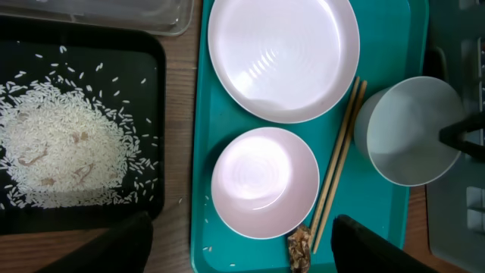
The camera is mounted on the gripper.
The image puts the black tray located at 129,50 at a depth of 258 mm.
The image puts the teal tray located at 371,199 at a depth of 350 mm.
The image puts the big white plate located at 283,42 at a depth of 295 mm.
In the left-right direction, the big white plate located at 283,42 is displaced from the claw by 49 mm right.
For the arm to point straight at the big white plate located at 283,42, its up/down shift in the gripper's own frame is 45 mm up.
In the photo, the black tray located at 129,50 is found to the left of the gripper.
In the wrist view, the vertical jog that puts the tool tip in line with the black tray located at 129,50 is 41 mm up.
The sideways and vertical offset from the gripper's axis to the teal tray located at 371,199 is 184 mm right and 162 mm down.
